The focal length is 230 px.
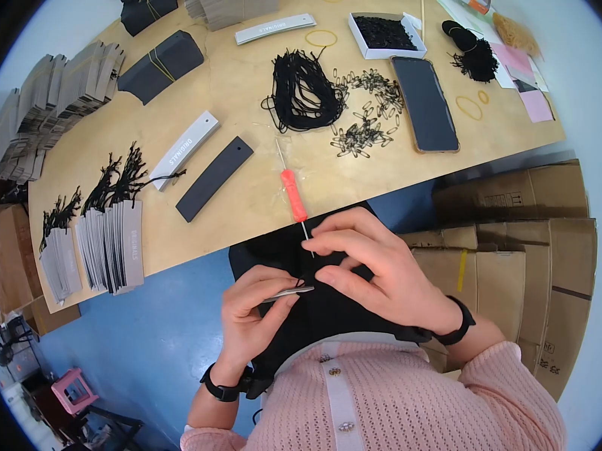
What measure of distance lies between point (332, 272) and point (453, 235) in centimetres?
70.5

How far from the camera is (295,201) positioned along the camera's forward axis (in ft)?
0.912

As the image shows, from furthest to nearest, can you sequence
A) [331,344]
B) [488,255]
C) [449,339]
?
1. [488,255]
2. [331,344]
3. [449,339]

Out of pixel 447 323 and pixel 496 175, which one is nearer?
pixel 447 323

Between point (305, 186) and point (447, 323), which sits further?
point (305, 186)

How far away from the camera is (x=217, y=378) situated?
24.3cm

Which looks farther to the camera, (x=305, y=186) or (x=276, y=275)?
(x=305, y=186)

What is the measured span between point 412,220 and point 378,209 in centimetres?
18.7

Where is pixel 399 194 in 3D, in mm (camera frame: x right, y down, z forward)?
(454, -147, 998)

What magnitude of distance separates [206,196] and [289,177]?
0.366 ft

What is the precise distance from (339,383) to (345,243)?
16.3cm

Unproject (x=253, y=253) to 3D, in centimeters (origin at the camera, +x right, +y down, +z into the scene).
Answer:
(-9.6, 5.7, 45.5)

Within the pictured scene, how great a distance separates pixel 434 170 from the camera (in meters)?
0.272

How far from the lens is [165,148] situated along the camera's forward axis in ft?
0.963

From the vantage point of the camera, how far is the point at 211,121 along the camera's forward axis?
275mm

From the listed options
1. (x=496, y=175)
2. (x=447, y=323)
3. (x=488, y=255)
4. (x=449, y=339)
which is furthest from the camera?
(x=496, y=175)

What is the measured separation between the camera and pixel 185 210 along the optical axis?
28.3cm

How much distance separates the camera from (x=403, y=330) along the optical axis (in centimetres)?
25.1

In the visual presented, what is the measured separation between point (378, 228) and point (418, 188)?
3.087 ft

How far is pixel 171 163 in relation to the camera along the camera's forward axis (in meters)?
0.277

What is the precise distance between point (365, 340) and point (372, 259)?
21.3 cm

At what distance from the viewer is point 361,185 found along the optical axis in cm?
28.1

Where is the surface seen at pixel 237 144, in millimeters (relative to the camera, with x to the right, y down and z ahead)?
(-82, -105, 278)
